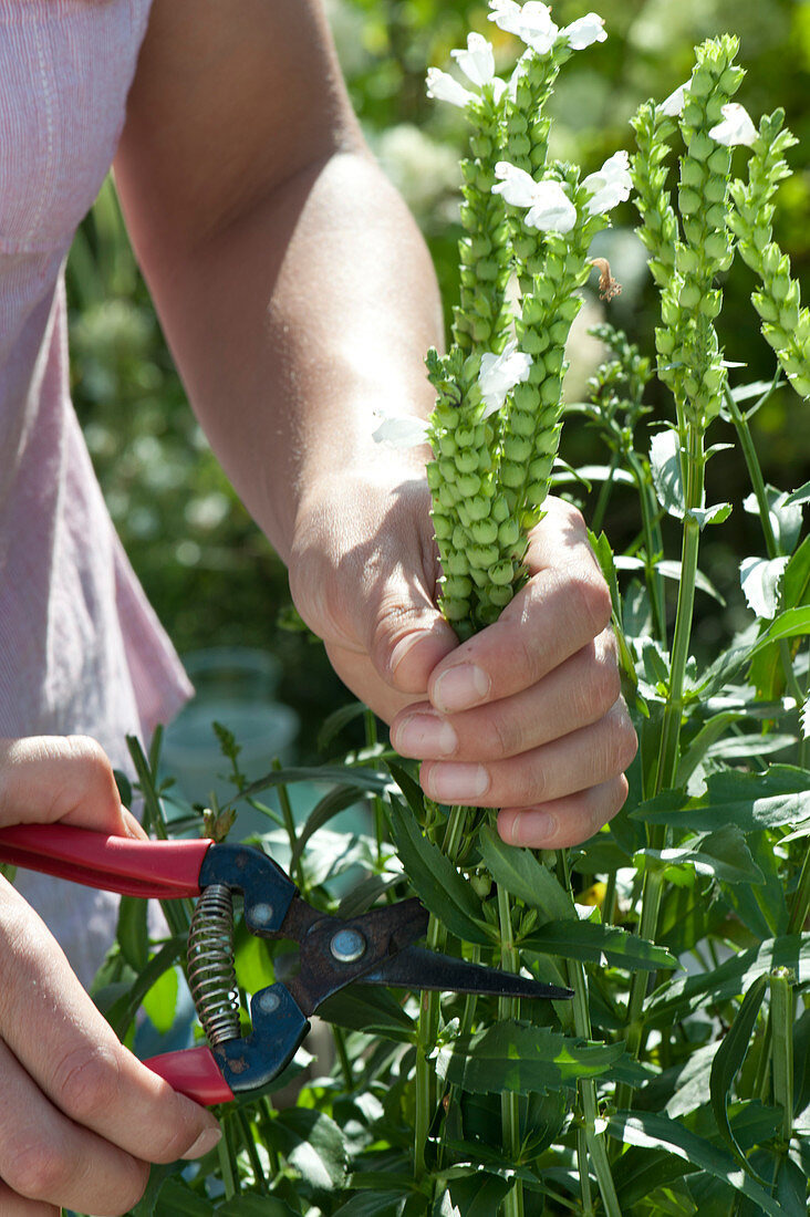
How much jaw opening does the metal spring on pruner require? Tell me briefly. 0.5in or so.
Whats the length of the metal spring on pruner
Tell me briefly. Roughly 1.7in at its longest.
